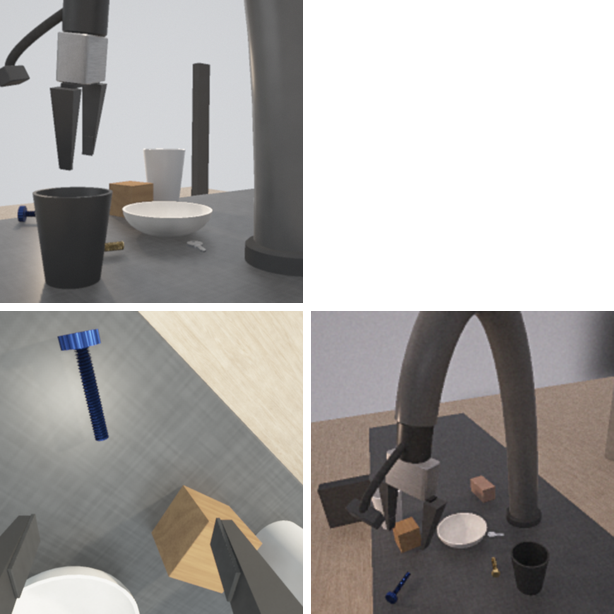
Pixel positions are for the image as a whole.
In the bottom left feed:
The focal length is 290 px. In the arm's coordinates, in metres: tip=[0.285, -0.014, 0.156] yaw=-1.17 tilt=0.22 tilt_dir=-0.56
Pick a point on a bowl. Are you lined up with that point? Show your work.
Bowl: pixel (75, 593)
Going straight down, the gripper lands at: (105, 456)
Error right in the picture ≈ -0.029 m
Error up in the picture ≈ -0.130 m
Picture right, in the arm's axes = (cos(yaw), sin(yaw)) = (cos(-1.17), sin(-1.17)) = (0.390, -0.921)
Picture up, in the arm's axes = (-sin(yaw), cos(yaw)) = (0.921, 0.390)
Move = error right * picture right + error up * picture up = -0.029 * (0.390, -0.921) + (-0.130) * (0.921, 0.390) = (-0.131, -0.024) m
Goal = tip + move = (0.285, -0.014) + (-0.131, -0.024) = (0.154, -0.038) m
Distance to move = sqrt((-0.131)^2 + (-0.024)^2) = 0.133 m
Lined up (within 0.02 m)? 0.133 >= 0.02, so no
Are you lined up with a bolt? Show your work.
Bolt: pixel (88, 376)
Going straight down, the gripper lands at: (105, 456)
Error right in the picture ≈ -0.013 m
Error up in the picture ≈ 0.060 m
Picture right, in the arm's axes = (cos(yaw), sin(yaw)) = (cos(-1.17), sin(-1.17)) = (0.390, -0.921)
Picture up, in the arm's axes = (-sin(yaw), cos(yaw)) = (0.921, 0.390)
Move = error right * picture right + error up * picture up = -0.013 * (0.390, -0.921) + 0.060 * (0.921, 0.390) = (0.050, 0.035) m
Goal = tip + move = (0.285, -0.014) + (0.050, 0.035) = (0.335, 0.021) m
Distance to move = sqrt(0.050^2 + 0.035^2) = 0.061 m
Lined up (within 0.02 m)? 0.061 >= 0.02, so no
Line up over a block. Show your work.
Block: pixel (193, 538)
Going straight down, the gripper lands at: (105, 456)
Error right in the picture ≈ 0.054 m
Error up in the picture ≈ -0.045 m
Picture right, in the arm's axes = (cos(yaw), sin(yaw)) = (cos(-1.17), sin(-1.17)) = (0.390, -0.921)
Picture up, in the arm's axes = (-sin(yaw), cos(yaw)) = (0.921, 0.390)
Move = error right * picture right + error up * picture up = 0.054 * (0.390, -0.921) + (-0.045) * (0.921, 0.390) = (-0.020, -0.067) m
Goal = tip + move = (0.285, -0.014) + (-0.020, -0.067) = (0.265, -0.081) m
Distance to move = sqrt((-0.020)^2 + (-0.067)^2) = 0.070 m
Already lined up (within 0.02 m)? 0.070 >= 0.02, so no
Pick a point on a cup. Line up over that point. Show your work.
Cup: pixel (301, 565)
Going straight down, the gripper lands at: (105, 456)
Error right in the picture ≈ 0.146 m
Error up in the picture ≈ -0.077 m
Picture right, in the arm's axes = (cos(yaw), sin(yaw)) = (cos(-1.17), sin(-1.17)) = (0.390, -0.921)
Picture up, in the arm's axes = (-sin(yaw), cos(yaw)) = (0.921, 0.390)
Move = error right * picture right + error up * picture up = 0.146 * (0.390, -0.921) + (-0.077) * (0.921, 0.390) = (-0.014, -0.164) m
Goal = tip + move = (0.285, -0.014) + (-0.014, -0.164) = (0.271, -0.178) m
Distance to move = sqrt((-0.014)^2 + (-0.164)^2) = 0.165 m
Already lined up (within 0.02 m)? 0.165 >= 0.02, so no
